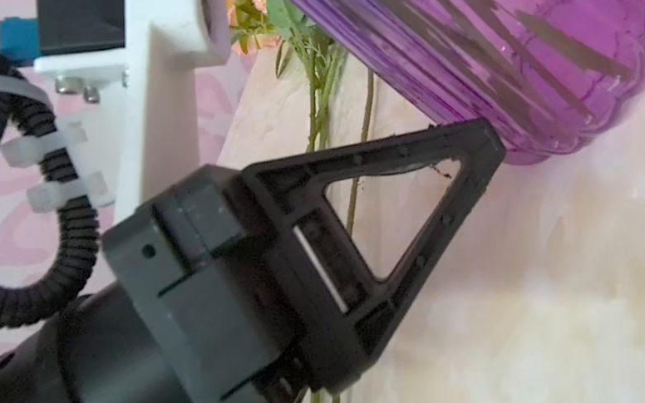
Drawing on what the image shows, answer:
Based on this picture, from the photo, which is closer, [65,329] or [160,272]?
[160,272]

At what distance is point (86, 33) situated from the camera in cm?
18.2

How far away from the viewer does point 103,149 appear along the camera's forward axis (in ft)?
0.631

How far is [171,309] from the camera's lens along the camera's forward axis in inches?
5.72

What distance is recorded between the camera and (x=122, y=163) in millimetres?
184

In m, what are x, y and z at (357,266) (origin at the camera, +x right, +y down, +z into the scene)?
(0.012, 0.018, 0.176)

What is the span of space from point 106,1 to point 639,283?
181 mm

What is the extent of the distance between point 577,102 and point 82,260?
0.162 m

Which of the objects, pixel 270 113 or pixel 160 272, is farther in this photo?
pixel 270 113

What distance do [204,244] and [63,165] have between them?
70 mm

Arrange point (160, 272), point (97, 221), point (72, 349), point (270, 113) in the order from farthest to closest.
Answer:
point (270, 113), point (97, 221), point (72, 349), point (160, 272)

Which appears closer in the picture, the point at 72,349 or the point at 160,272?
the point at 160,272

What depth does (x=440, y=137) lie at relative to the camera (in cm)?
18.1

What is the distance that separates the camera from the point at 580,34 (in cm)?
17.0

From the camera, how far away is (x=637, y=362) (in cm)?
15.8

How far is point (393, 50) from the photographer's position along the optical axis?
18.5cm

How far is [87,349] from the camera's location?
0.174 metres

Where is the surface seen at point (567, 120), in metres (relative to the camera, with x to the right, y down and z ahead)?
(0.088, -0.027, 0.187)

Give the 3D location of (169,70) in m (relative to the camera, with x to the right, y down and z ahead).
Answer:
(-0.044, -0.039, 0.191)

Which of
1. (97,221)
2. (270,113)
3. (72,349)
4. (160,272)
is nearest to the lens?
(160,272)

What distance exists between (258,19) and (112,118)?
420 mm

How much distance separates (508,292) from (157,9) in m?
0.154
